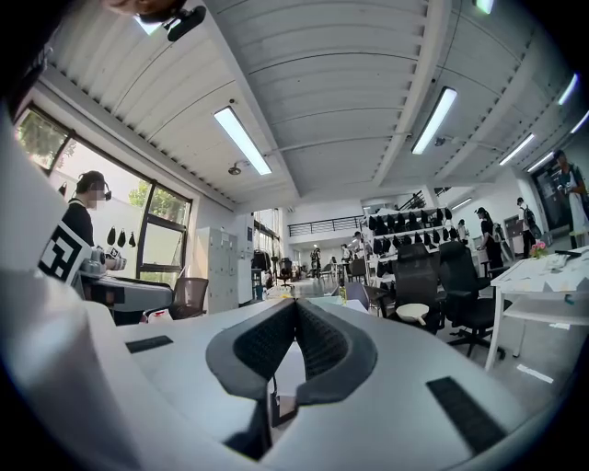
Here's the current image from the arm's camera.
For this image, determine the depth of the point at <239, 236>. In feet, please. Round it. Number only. 13
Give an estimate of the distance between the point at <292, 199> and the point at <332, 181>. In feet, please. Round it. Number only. 3
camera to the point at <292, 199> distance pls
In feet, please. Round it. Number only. 11
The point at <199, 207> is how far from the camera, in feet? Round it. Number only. 9
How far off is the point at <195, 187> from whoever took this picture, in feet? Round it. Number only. 8
